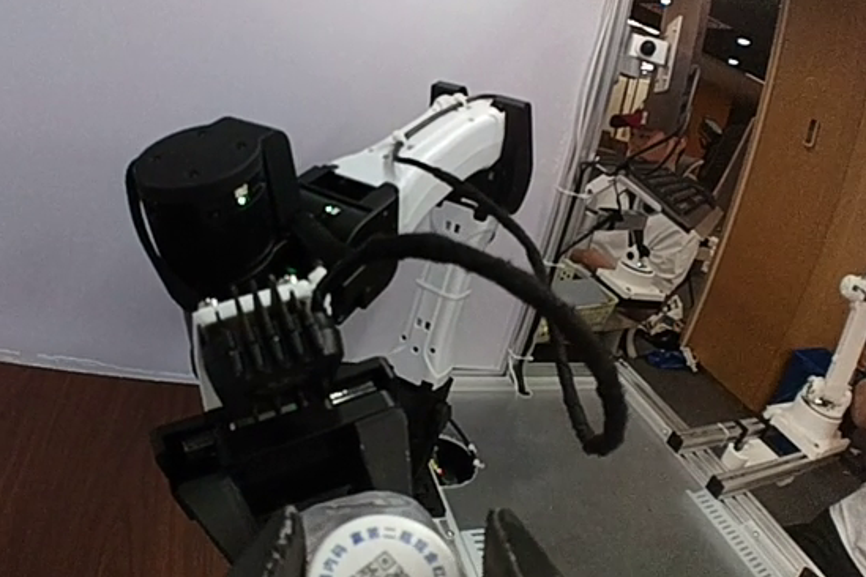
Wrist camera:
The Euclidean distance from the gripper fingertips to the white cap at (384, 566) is 13 mm.
